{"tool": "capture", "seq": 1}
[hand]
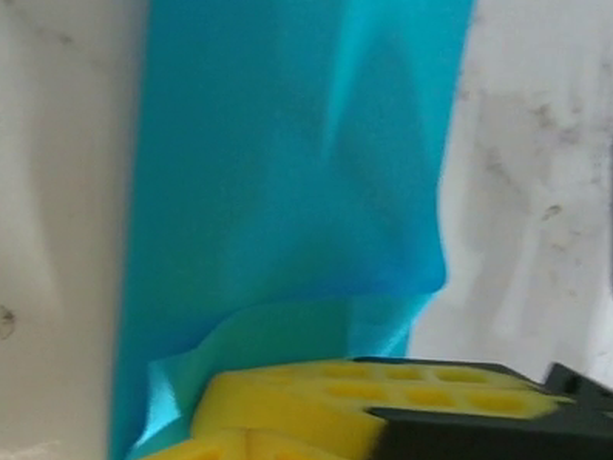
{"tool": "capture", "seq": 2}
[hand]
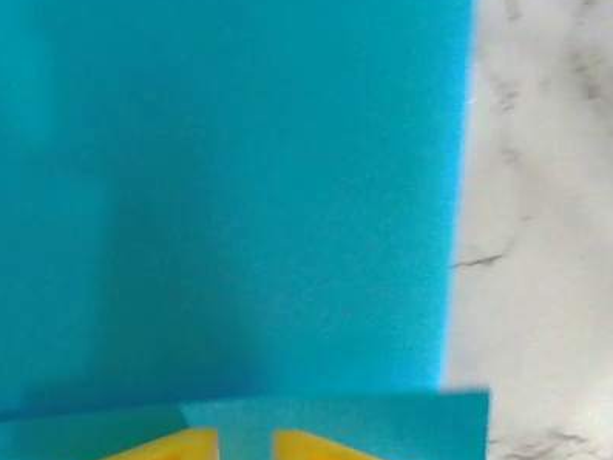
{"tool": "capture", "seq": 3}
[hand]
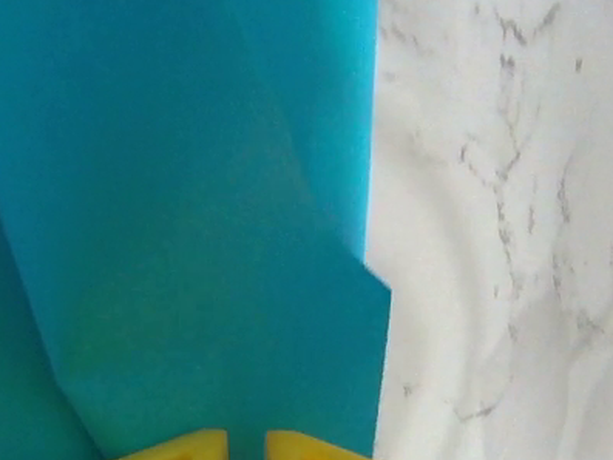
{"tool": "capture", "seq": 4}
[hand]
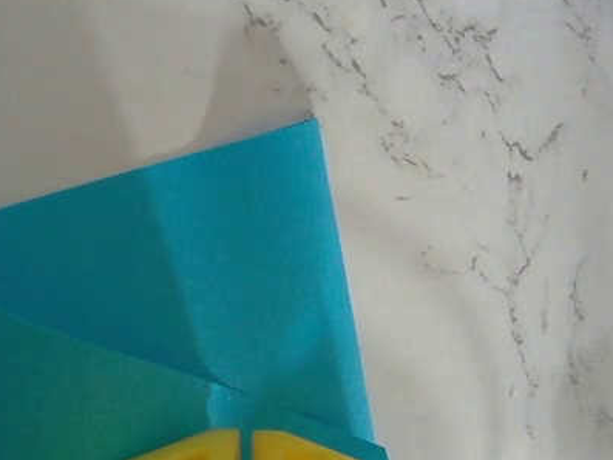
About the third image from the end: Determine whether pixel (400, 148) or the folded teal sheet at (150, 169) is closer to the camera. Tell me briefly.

The folded teal sheet at (150, 169), by the look of it.

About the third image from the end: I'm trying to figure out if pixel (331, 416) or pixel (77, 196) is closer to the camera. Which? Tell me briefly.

Pixel (77, 196) sits closer.

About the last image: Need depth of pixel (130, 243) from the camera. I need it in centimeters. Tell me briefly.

Pixel (130, 243) sits about 7.8cm away.

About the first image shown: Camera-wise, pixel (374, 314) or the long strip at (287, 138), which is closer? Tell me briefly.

The long strip at (287, 138) sits closer.

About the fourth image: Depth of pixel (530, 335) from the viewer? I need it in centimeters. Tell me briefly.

Close to 16.2cm.

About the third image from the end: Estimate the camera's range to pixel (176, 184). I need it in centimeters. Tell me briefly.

Somewhere near 9.2cm.

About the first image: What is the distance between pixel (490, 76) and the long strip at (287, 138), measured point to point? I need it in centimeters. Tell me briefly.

They're about 8.1cm apart.

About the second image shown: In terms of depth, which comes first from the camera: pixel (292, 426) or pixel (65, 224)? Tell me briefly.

I'd say pixel (65, 224).

